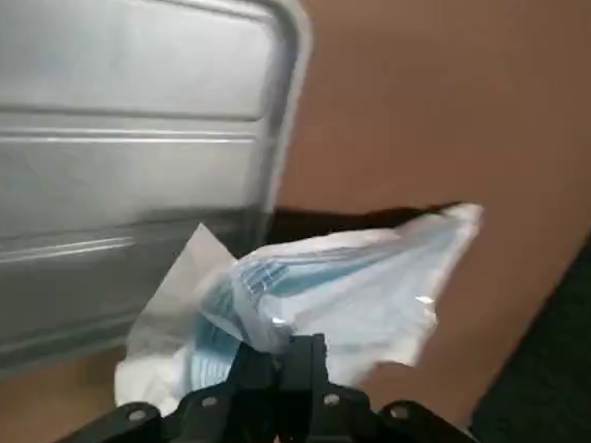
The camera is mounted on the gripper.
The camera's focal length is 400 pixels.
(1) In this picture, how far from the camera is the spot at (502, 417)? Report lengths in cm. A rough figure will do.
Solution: Roughly 69 cm.
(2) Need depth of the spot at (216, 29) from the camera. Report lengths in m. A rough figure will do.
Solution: 0.14 m from the camera.
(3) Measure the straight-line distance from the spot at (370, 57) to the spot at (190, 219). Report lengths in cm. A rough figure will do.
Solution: It's about 11 cm.
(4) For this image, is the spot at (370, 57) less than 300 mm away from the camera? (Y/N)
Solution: Y
